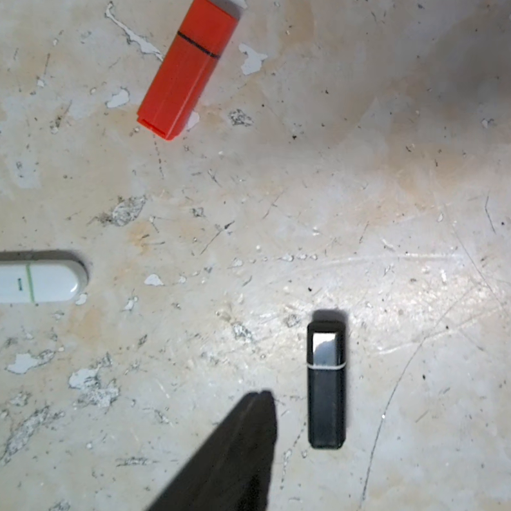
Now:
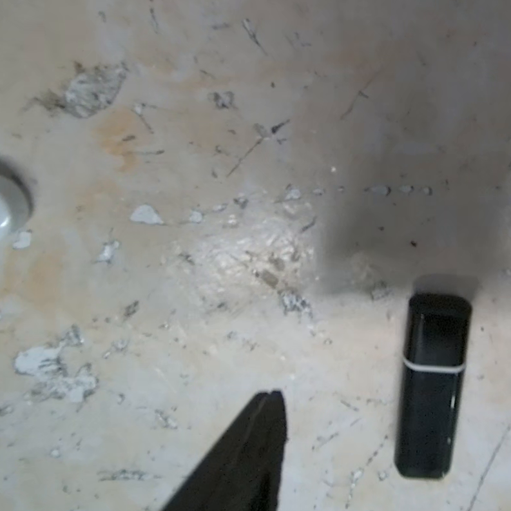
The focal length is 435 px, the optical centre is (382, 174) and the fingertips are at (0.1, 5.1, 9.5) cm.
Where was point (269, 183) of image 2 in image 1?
[223, 257]
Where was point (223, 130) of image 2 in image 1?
[197, 228]
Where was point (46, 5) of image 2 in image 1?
[105, 168]
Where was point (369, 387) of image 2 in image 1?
[291, 387]
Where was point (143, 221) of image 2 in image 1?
[151, 284]
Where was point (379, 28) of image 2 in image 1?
[280, 169]
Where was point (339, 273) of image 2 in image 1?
[267, 311]
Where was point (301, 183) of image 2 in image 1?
[242, 256]
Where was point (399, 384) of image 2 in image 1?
[307, 383]
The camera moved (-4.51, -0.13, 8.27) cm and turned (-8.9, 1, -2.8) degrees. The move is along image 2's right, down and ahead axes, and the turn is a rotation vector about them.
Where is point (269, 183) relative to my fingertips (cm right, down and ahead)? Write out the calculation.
In image 1: (223, 257)
Lens distortion: small
With the camera's turn undone = (223, 257) rotated by (8.9, -1, 2.8) degrees = (215, 181)
Disparity in x = 215 - 269 = -54 px
Pixels from centre = 215 - 382 = -167 px
Depth = (focal length * move right - pixels from centre * move ahead) / disparity = (435 * (-4.51) - (-167) * 8.27) / (-54) = (-1961.85 - (-1381.09)) / (-54) = -580.76 / (-54) = 10.8 cm
Right of the camera = (x - centre x) * depth / focal length = (269 - 382) * 10.8 / 435 = -2.8 cm
Down from the camera = (y - centre y) * depth / focal length = (183 - 174) * 10.8 / 435 = 0.2 cm
Offset = (right, down, depth) - fingertips = (-2.8, 0.2, 10.8) - (0.1, 5.1, 9.5) = (-2.9, -4.9, 1.3) cm
Between the fingers? no
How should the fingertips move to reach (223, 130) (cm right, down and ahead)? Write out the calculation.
In image 1: (197, 228)
Lens distortion: small
With the camera's turn undone = (197, 228) rotated by (8.9, -1, 2.8) degrees = (188, 151)
Disparity in x = 188 - 223 = -35 px
Pixels from centre = 188 - 382 = -194 px
Depth = (focal length * move right - pixels from centre * move ahead) / disparity = (435 * (-4.51) - (-194) * 8.27) / (-35) = (-1961.85 - (-1604.38)) / (-35) = -357.47 / (-35) = 10.2 cm
Right of the camera = (x - centre x) * depth / focal length = (223 - 382) * 10.2 / 435 = -3.7 cm
Down from the camera = (y - centre y) * depth / focal length = (130 - 174) * 10.2 / 435 = -1.0 cm
Offset = (right, down, depth) - fingertips = (-3.7, -1.0, 10.2) - (0.1, 5.1, 9.5) = (-3.8, -6.1, 0.7) cm
Between the fingers? no
